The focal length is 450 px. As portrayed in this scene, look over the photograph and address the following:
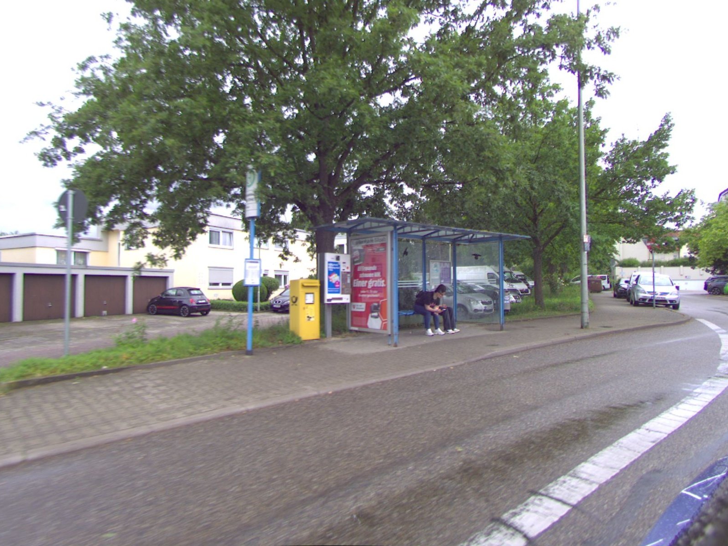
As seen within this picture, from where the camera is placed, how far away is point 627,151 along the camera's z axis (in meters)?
16.0

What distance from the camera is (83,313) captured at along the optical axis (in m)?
21.2

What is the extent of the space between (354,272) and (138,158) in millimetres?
4802

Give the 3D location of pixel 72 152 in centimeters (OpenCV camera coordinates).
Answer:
(-710, -282, 1049)

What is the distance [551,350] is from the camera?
8848mm

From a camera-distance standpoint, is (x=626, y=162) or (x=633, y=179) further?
(x=633, y=179)

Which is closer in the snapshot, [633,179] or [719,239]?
[633,179]

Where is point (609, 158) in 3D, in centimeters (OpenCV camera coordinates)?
(832, -377, 1598)

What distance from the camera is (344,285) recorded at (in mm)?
9689

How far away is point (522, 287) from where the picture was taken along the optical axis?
28.2 metres

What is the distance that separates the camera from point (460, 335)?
403 inches

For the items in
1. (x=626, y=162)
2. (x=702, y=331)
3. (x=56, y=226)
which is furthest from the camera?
(x=626, y=162)

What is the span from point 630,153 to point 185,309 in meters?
20.3

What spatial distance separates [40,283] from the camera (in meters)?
19.4

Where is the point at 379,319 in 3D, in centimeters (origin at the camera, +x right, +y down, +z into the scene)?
(31, 91, 934)

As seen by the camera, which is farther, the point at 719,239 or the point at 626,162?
the point at 719,239

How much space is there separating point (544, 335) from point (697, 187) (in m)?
11.0

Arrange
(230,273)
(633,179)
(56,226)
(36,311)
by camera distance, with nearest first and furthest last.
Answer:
1. (56,226)
2. (633,179)
3. (36,311)
4. (230,273)

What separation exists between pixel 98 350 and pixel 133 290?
18252 mm

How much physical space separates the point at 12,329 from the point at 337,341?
1413 centimetres

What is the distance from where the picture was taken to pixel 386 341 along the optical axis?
9.42 metres

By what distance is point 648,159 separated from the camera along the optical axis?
51.5 ft

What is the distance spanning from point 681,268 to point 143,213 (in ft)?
248
